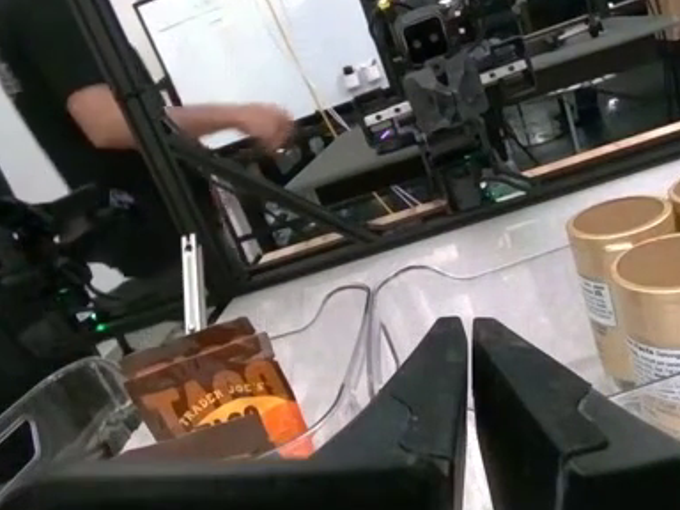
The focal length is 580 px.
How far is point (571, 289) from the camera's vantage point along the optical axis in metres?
0.483

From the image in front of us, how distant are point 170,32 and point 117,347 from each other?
1666mm

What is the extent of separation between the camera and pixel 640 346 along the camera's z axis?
0.796 ft

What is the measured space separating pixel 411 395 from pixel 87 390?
49.3cm

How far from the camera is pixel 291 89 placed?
2.179m

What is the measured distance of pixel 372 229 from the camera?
32.01 inches

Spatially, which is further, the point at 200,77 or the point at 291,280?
the point at 200,77

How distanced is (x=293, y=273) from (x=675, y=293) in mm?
623

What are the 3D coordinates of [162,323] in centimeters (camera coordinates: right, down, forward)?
(-25.4, 9.8, 87.5)

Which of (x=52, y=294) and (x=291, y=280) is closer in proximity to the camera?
(x=291, y=280)

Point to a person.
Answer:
(52, 45)

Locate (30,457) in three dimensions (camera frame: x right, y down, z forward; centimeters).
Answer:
(-22.6, 15.0, 45.9)

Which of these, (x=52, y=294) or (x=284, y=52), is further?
(x=284, y=52)

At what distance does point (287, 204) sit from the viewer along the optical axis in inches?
30.49

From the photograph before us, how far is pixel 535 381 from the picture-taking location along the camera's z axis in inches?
2.92

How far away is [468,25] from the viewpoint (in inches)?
22.44

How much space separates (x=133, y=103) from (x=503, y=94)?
45.5 centimetres

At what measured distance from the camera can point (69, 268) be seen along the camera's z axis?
35.01 inches
